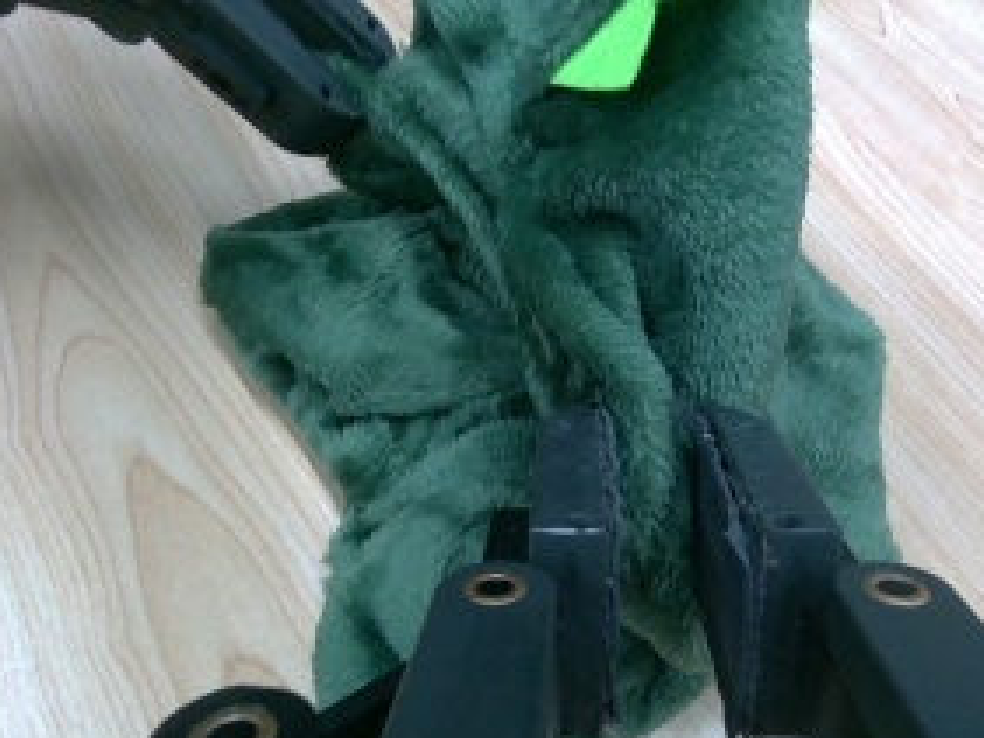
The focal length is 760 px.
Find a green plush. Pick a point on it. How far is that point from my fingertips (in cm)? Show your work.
Where the fingertips would meet: pixel (643, 463), depth: about 11.2 cm
Green plush: pixel (544, 267), depth: about 12.0 cm
Forward = object depth - fingertip depth = 12.0 - 11.2 = 0.8 cm
Right of the fingertips: about -1.5 cm
Down from the fingertips: about -3.0 cm
Straight-line distance = sqrt(forward^2 + right^2 + down^2) = sqrt(0.8^2 + (-1.5)^2 + (-3.0)^2) = 3.4 cm
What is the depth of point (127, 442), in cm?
18.1
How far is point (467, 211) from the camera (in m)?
0.148
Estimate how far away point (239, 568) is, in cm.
16.7
